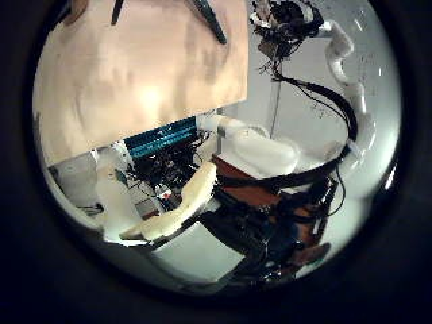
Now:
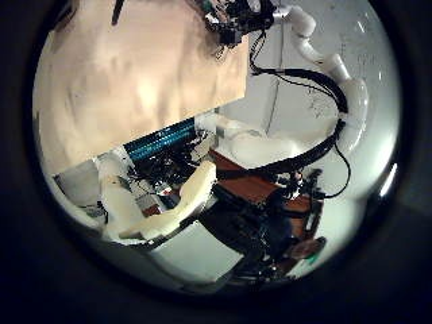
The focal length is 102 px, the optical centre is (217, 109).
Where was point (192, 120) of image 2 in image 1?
[193, 120]
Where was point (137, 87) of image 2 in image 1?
[139, 83]
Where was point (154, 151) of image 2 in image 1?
[155, 151]
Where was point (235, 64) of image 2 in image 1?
[238, 64]
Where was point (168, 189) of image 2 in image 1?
[168, 192]
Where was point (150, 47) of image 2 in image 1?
[153, 47]
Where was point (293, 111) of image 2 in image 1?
[297, 113]
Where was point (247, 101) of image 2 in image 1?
[250, 102]
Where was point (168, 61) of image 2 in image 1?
[170, 60]
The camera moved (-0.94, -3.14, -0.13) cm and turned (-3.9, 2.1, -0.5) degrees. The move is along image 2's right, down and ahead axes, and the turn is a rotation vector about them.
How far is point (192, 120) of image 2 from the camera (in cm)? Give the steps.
In image 1: (193, 120)
Lens distortion: small
With the camera's turn undone = (193, 120) rotated by (3.9, -2.1, 0.5) degrees = (189, 113)
Parallax in y = 113 − 120 = -7 px, too small to triangulate
Depth ≈ 49.3 cm
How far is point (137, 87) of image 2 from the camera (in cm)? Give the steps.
In image 1: (139, 83)
Lens distortion: too large to triangulate
Depth ≈ 23.4 cm
